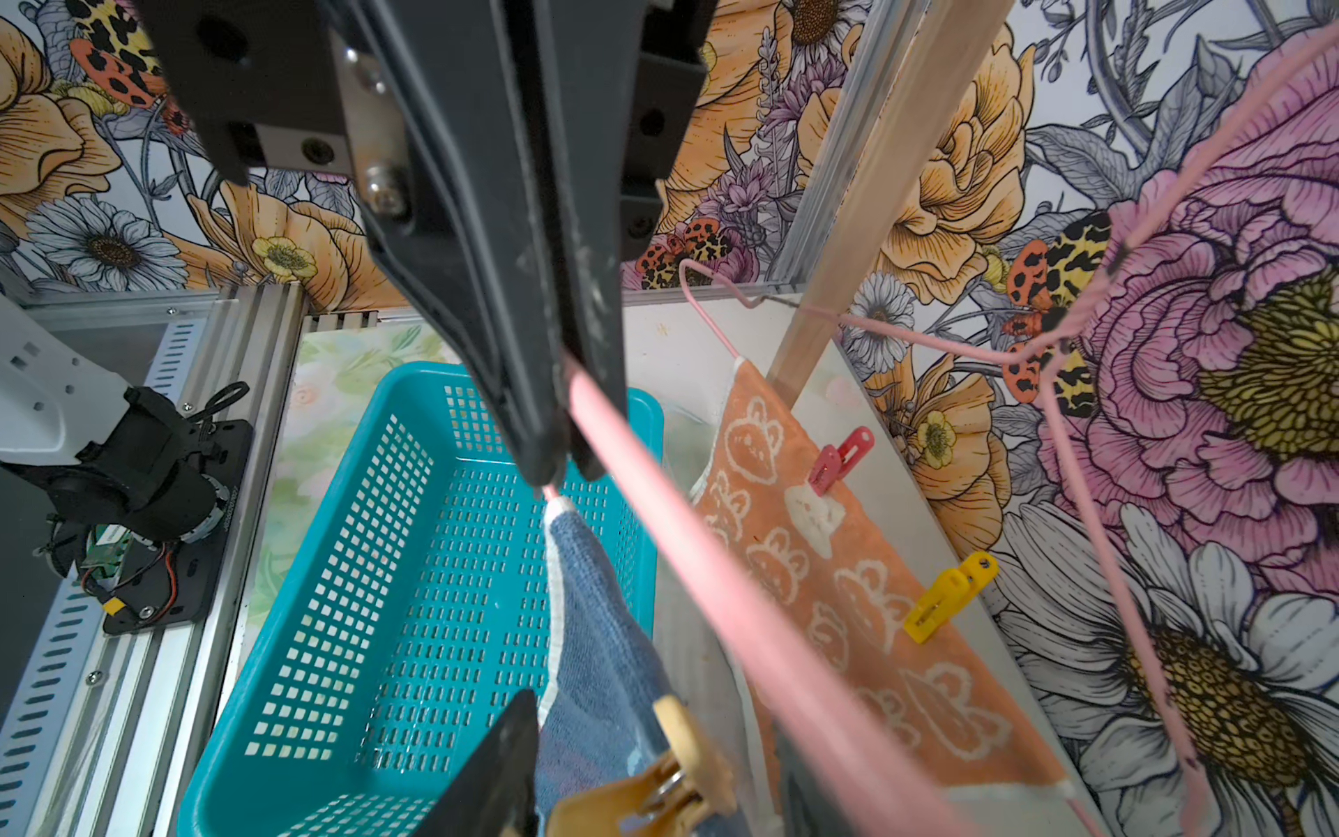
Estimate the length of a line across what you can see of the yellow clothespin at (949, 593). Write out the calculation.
True size ~ 5.4 cm
Edges: (908, 633), (989, 555)
Size in pixels = sqrt((989 - 908)**2 + (633 - 555)**2) = 112 px
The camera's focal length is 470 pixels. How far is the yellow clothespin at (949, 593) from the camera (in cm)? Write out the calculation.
Distance = focal length * true size / size in pixels = 470 * 5.4 / 112 = 22.7 cm
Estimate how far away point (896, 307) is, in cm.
58.3
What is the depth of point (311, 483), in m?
0.476
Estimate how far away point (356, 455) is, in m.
0.383
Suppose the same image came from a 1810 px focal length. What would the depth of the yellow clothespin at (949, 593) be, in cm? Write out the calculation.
Distance = focal length * true size / size in pixels = 1810 * 5.4 / 112 = 87.3 cm
